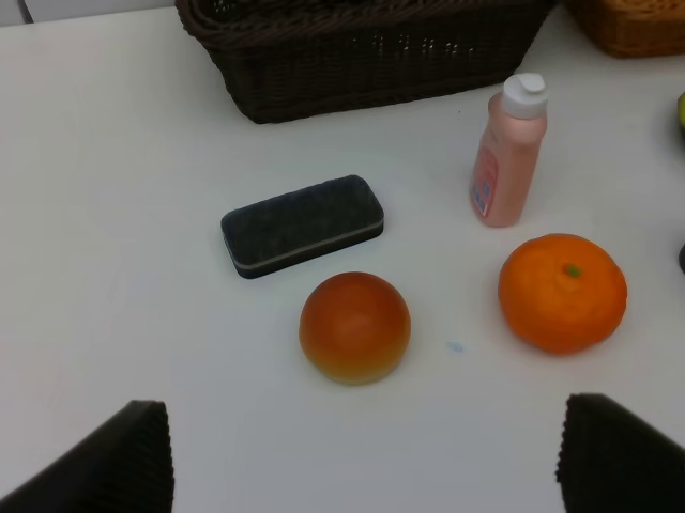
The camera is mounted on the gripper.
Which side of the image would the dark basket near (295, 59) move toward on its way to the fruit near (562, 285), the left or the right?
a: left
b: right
b

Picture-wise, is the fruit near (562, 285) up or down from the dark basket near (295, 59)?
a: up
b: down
b

